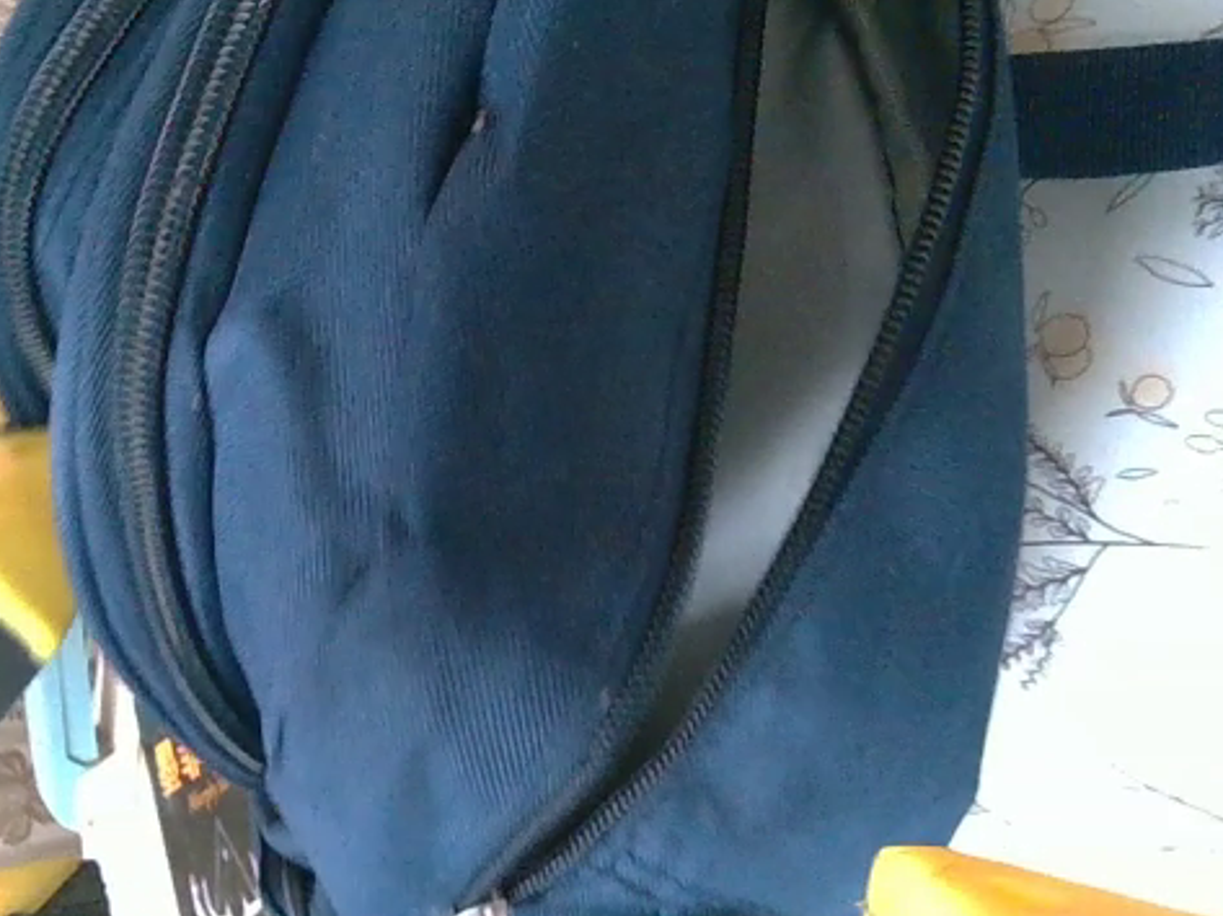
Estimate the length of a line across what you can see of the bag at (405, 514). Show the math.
Actual span: about 14.2 cm
Opposite edges: (60, 514), (1020, 514)
Span in the image = 1020 - 60 = 960 px
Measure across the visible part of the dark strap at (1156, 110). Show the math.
Actual span: about 2.4 cm
Opposite edges: (1151, 44), (1162, 170)
Span in the image = sqrt((1162 - 1151)^2 + (170 - 44)^2) = 126 px
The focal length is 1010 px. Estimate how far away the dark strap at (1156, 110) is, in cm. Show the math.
Distance from the camera = focal length * actual span / span in the image = 1010 * 2.4 / 126 = 19.2 cm
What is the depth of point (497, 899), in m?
0.147
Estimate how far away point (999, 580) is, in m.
0.148
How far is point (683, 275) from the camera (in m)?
0.129
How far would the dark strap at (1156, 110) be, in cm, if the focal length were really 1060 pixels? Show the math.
Distance from the camera = focal length * actual span / span in the image = 1060 * 2.4 / 126 = 20.2 cm
